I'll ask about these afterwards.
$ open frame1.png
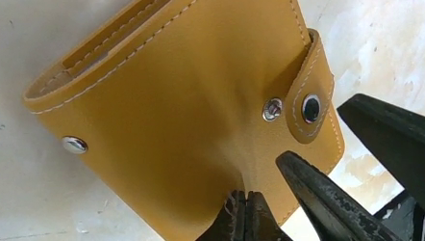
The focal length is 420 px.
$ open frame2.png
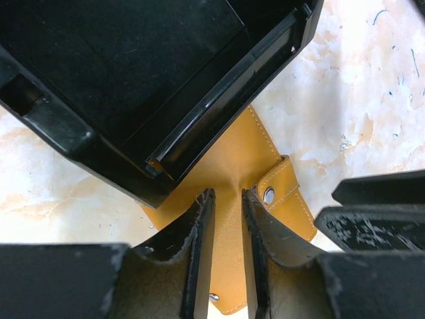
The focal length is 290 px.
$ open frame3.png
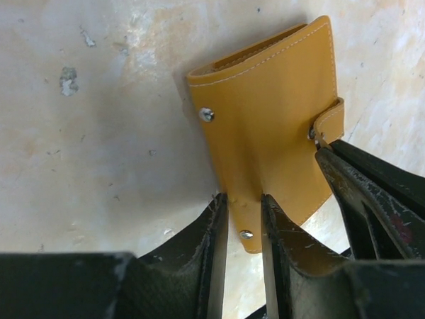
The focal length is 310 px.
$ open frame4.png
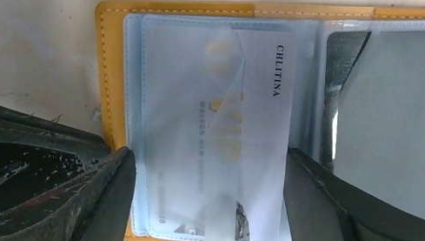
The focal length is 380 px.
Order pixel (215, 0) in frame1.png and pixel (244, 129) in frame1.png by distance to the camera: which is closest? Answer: Pixel (215, 0) in frame1.png, by the look of it.
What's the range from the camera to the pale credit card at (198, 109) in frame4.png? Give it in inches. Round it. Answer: About 6 inches.
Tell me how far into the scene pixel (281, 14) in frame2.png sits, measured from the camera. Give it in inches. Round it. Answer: Somewhere near 5 inches.
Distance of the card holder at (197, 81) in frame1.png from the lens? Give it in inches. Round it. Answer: 5 inches from the camera.
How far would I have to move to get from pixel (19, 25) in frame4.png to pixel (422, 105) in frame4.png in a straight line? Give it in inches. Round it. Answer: It's about 6 inches.
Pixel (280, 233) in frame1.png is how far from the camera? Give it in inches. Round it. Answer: Its depth is about 4 inches.
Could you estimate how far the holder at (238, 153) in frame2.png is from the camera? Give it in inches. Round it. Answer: It's 6 inches away.
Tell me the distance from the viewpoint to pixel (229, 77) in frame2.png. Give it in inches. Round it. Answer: 5 inches, roughly.
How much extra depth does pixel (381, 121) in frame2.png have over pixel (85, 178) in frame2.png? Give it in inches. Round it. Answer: Just about 3 inches.
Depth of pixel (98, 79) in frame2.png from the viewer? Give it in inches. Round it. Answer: 5 inches or so.
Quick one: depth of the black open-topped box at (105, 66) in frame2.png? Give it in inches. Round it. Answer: The black open-topped box at (105, 66) in frame2.png sits about 6 inches away.
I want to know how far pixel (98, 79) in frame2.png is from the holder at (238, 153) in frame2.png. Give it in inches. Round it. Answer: Close to 3 inches.
